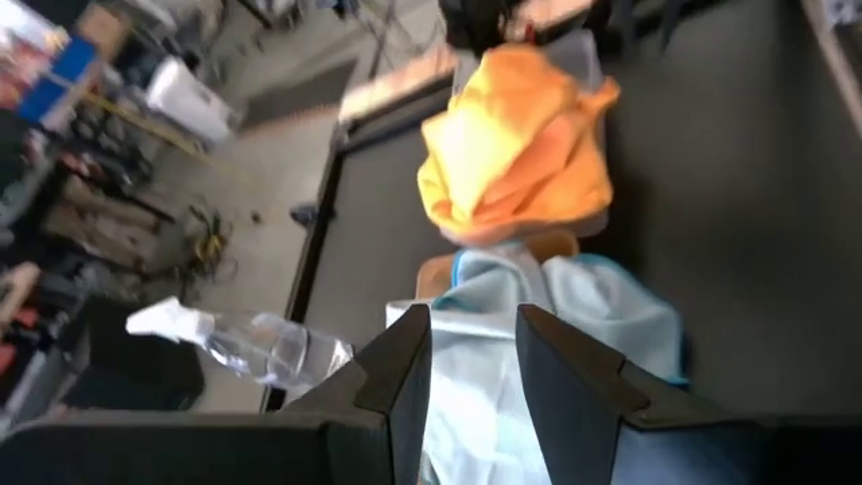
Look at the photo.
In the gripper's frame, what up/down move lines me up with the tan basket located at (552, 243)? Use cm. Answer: It's 8.6 centimeters down in the gripper's frame.
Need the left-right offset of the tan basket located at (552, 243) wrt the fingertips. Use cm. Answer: Maybe 10.3 centimeters right.
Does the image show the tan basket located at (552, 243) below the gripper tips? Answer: No.
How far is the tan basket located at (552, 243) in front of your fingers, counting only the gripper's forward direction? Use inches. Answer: It's 12.0 inches.
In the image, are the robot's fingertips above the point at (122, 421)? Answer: Yes.
